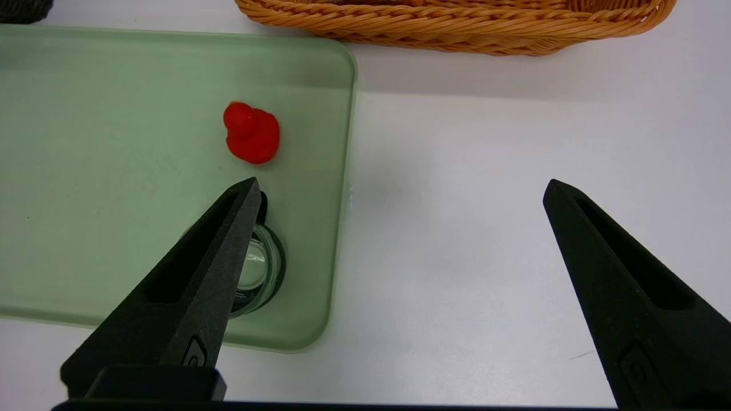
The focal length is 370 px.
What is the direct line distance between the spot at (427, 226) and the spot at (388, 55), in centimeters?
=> Roughly 16.0 centimeters.
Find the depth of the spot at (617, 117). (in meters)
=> Roughly 0.313 meters.
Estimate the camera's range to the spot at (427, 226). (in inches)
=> Roughly 12.2 inches.
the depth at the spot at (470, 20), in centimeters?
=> Roughly 24.2 centimeters.
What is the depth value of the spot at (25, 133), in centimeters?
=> Roughly 34.7 centimeters.
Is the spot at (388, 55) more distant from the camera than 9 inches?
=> Yep.
